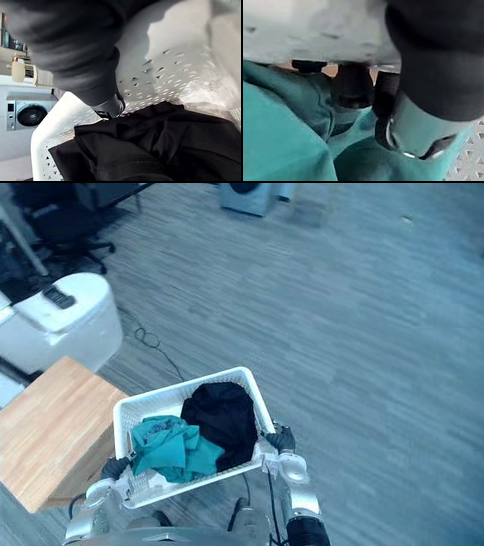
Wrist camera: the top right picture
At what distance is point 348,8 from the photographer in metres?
0.073

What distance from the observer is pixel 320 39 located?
0.297ft

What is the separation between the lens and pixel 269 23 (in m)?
0.076

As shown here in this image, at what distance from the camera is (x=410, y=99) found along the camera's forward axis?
86mm

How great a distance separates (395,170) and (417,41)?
0.084m

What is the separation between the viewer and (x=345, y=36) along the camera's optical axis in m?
0.089

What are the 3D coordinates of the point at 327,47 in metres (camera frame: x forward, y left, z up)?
(0.100, 0.014, 0.016)

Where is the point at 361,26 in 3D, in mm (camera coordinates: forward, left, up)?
(82, 1, 20)

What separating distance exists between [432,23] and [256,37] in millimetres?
60

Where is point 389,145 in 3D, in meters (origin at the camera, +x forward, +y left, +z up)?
(0.113, -0.011, -0.023)

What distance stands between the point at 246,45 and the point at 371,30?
0.049 metres

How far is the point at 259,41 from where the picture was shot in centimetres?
9.3

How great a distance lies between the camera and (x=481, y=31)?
0.054m

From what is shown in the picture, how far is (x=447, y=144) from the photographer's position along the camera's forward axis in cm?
10.5

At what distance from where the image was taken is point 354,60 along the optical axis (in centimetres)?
11.0

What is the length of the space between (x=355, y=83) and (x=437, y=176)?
0.208ft
